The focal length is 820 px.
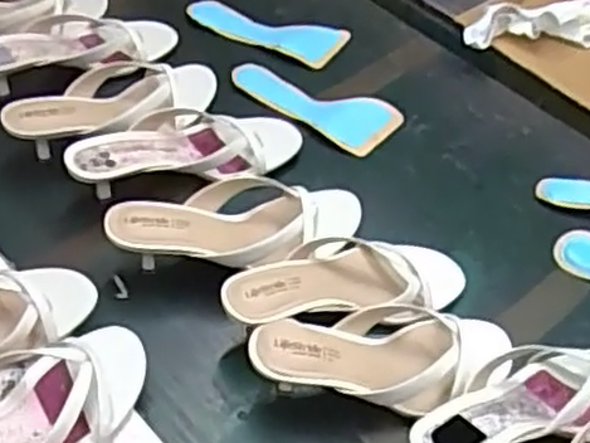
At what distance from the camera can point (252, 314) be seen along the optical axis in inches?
27.34

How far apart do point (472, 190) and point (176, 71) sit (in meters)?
0.369

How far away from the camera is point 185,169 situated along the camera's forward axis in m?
0.823

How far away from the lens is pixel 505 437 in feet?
2.155

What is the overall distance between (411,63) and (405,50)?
2.8cm

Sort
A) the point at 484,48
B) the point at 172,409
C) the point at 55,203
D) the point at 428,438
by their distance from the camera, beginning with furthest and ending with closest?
the point at 484,48 → the point at 55,203 → the point at 172,409 → the point at 428,438

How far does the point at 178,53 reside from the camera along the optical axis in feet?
3.260

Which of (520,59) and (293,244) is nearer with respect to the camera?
(293,244)

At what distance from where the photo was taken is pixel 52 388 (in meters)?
0.654

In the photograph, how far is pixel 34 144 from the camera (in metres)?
0.869

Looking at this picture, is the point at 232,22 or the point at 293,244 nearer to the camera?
the point at 293,244

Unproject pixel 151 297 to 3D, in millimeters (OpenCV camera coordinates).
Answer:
(-135, 72, 770)

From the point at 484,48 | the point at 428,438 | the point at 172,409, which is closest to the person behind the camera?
the point at 428,438

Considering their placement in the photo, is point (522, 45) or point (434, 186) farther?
point (522, 45)

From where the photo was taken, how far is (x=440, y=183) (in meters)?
0.917

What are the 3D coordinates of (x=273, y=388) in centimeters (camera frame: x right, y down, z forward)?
(-1.9, 14.6, 72.4)

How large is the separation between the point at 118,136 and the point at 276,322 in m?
0.279

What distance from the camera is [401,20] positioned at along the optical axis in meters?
1.109

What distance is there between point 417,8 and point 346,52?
0.458 ft

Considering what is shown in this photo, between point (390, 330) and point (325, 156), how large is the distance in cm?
23.5

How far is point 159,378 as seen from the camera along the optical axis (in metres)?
0.728

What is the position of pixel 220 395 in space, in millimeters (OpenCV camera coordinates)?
(-65, 152, 718)

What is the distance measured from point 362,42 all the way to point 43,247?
515mm
